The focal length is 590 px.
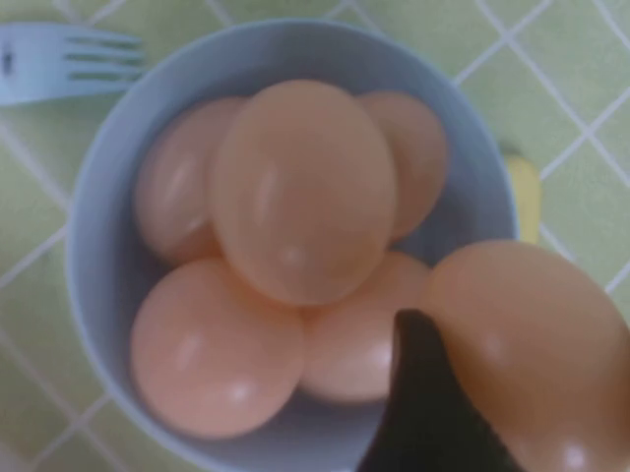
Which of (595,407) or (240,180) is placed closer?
(595,407)

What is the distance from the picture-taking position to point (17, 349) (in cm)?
18.6

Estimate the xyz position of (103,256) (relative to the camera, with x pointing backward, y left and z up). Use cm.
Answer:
(-16.1, 5.5, -0.4)

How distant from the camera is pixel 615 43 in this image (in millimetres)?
242

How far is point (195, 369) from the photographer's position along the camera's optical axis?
0.464 feet

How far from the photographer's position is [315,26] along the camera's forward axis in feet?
0.532

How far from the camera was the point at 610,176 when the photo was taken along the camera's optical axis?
234mm

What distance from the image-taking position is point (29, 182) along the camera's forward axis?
0.640 ft

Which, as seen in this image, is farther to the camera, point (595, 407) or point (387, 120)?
point (387, 120)

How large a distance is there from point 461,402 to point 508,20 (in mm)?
194

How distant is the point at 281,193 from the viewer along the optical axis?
13.1cm

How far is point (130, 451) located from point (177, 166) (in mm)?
93

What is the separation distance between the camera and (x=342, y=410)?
16.6cm

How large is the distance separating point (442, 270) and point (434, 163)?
0.182 ft

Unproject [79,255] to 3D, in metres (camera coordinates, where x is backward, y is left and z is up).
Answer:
(-0.151, 0.058, -0.003)

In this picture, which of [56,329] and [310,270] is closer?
[310,270]

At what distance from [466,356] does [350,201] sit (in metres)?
0.045

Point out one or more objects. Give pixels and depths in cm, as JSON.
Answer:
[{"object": "peach egg", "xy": [536, 354], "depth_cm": 10.3}]
